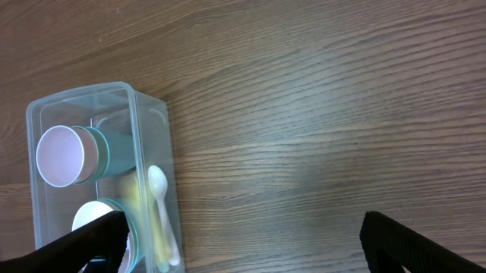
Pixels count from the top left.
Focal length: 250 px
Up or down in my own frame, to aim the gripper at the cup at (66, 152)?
Down.
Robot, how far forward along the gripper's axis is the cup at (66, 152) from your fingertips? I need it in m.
Around 0.19m.
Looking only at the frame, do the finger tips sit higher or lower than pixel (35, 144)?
Lower.
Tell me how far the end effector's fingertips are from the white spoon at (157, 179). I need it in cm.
Around 31cm.
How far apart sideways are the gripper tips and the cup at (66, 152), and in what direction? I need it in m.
0.21m left.
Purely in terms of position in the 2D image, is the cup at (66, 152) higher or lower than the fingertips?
Higher.
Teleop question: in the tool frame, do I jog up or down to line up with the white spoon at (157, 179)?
Down.
